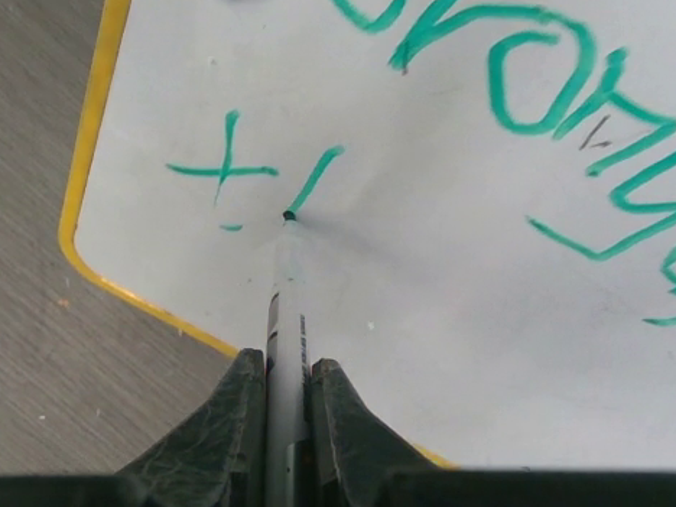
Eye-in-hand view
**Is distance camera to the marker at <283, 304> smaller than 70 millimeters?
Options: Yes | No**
No

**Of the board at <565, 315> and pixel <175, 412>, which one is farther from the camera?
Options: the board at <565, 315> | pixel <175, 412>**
pixel <175, 412>

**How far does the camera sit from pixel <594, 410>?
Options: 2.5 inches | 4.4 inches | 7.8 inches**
7.8 inches

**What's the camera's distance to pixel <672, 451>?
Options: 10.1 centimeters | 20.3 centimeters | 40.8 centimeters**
20.3 centimeters

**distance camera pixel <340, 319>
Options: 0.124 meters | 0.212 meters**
0.212 meters

